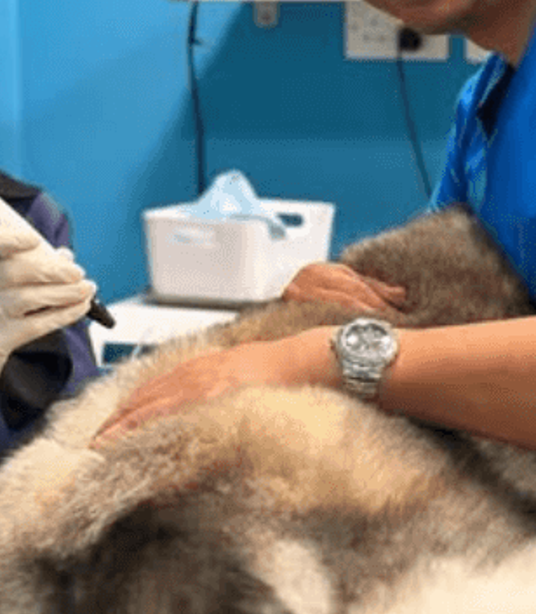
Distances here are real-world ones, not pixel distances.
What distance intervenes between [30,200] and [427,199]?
1.55 meters

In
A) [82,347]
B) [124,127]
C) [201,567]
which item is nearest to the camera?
[201,567]

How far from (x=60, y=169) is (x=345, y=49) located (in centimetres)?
71

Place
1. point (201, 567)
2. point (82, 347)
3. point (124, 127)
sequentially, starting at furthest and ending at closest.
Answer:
1. point (124, 127)
2. point (82, 347)
3. point (201, 567)

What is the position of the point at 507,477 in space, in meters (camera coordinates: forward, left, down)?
(1.06, -0.17, 0.12)

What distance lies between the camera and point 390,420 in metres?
1.01

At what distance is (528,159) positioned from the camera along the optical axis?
1.16 m

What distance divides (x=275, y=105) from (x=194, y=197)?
28cm

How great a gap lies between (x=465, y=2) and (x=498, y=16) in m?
0.04

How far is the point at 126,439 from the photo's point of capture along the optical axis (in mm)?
973

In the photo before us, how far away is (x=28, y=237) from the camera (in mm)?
1105

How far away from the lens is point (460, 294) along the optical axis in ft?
4.10

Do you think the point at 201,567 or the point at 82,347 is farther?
the point at 82,347

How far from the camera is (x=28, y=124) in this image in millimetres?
3172

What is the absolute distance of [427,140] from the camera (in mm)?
2913

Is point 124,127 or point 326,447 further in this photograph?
point 124,127

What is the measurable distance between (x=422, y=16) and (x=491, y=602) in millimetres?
519

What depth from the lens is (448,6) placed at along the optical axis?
1181 mm

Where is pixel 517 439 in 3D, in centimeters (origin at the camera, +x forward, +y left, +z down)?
(100, -17, 9)

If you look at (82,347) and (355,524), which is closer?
(355,524)

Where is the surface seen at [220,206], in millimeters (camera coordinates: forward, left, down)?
(2699, 90, -191)

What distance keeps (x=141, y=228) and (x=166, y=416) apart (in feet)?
7.19

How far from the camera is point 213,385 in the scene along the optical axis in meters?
1.01
